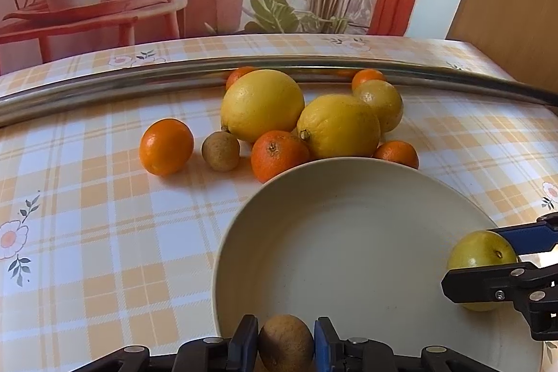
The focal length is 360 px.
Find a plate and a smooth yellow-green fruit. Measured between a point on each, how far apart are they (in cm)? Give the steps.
Plate: at (350, 240), depth ≈ 22.0 cm
Smooth yellow-green fruit: at (265, 102), depth ≈ 23.4 cm
Offset in the image plane ≈ 10.9 cm
Depth offset = 23.4 - 22.0 = 1.4 cm
Straight-line distance = √(offset in the image plane² + depth offset²) = √(10.9² + 1.4²) = 11.0 cm
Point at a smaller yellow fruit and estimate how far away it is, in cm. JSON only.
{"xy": [376, 93], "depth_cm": 27.2}
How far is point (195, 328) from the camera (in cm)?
18.0
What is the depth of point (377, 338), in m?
0.19
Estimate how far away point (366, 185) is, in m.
0.24
